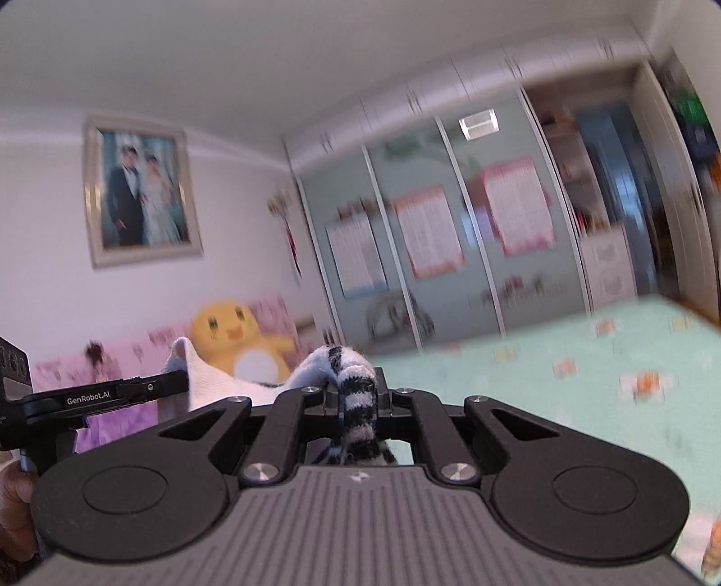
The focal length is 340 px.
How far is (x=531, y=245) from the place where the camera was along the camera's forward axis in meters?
2.130

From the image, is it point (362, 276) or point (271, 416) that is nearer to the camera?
point (271, 416)

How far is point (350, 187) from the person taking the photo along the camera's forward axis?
8.781 feet

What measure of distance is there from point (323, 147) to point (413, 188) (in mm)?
883

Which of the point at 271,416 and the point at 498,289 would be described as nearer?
the point at 271,416

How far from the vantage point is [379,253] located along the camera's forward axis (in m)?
2.666

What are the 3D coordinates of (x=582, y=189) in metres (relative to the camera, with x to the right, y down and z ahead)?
(1.779, -0.848, 2.209)

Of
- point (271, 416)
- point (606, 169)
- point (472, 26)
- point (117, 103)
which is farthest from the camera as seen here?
point (606, 169)

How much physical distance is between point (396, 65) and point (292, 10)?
102.4 centimetres

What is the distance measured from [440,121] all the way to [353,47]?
2.802 feet

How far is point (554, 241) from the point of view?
2.049m

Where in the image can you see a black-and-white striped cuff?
(356, 401)

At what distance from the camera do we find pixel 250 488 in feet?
0.167

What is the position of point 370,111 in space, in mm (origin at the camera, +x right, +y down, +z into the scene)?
(65, -1477, 2442)

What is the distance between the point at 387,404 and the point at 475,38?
106.94 inches

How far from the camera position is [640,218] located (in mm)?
2321

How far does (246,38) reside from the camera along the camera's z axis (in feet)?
4.738

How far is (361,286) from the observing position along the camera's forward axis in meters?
2.778
